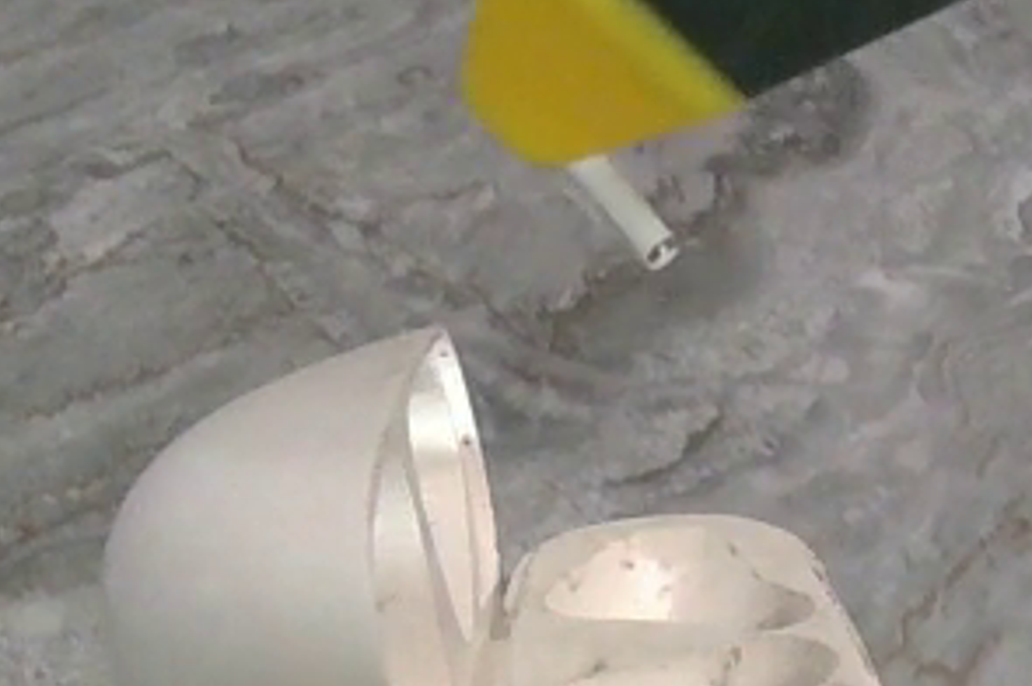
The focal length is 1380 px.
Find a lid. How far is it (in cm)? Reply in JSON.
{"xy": [302, 561], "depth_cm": 6.0}
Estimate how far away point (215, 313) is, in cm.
37.3
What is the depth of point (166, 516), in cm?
6.4
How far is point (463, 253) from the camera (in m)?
0.40
